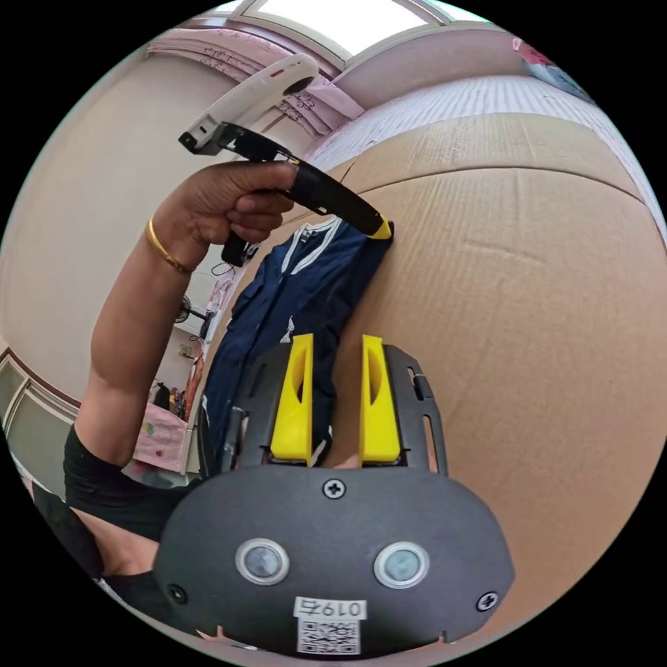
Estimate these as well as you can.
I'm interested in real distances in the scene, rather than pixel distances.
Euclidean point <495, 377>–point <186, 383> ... 295.7 cm
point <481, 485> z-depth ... 11.7 cm
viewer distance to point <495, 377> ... 14.8 cm
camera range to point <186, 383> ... 208.9 cm
